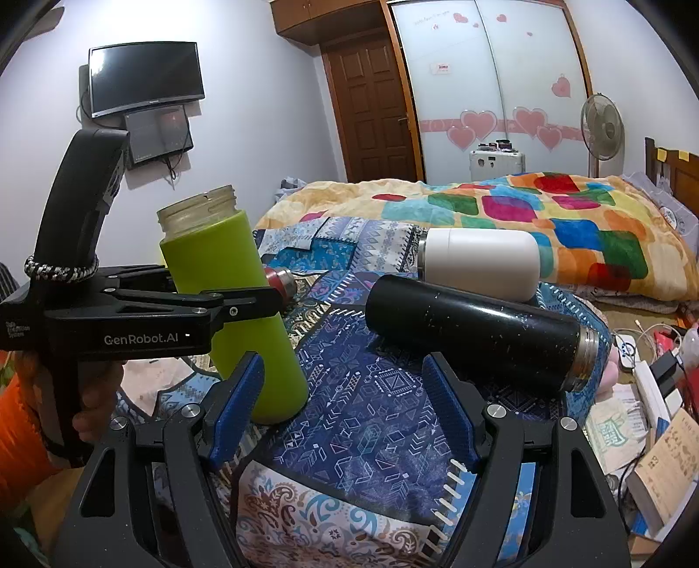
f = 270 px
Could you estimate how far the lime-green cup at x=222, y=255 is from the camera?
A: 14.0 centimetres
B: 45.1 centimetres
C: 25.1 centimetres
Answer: A
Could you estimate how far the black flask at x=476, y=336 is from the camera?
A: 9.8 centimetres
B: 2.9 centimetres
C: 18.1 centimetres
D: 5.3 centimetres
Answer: C
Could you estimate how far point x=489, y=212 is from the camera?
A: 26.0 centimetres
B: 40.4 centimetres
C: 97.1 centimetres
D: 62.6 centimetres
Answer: D
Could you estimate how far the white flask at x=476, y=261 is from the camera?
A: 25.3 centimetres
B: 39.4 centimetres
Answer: A
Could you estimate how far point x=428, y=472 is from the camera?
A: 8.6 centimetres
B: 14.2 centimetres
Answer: B
